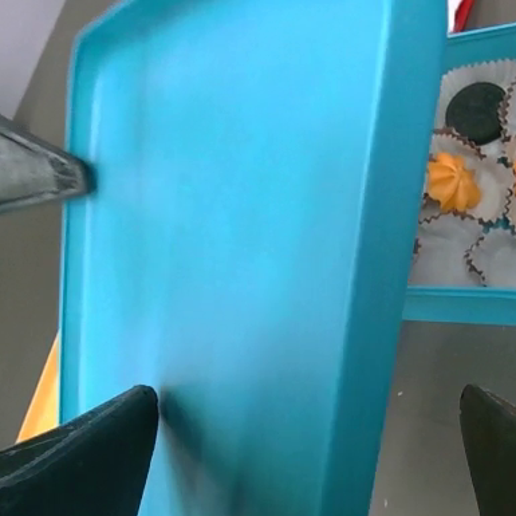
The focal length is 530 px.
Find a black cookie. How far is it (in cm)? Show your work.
Pixel: (472, 114)
Opposite edges: (447, 109), (498, 115)
Span in pixels = sqrt((498 - 447)^2 + (115 - 109)^2) = 51 px
Physical span: about 3.6 cm
Depth = focal length * physical span / span in pixels = 530 * 3.6 / 51 = 37.4 cm
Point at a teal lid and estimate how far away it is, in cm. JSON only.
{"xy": [251, 133], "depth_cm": 11.4}
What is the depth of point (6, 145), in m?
0.20
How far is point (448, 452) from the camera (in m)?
0.33
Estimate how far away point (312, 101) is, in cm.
9.6
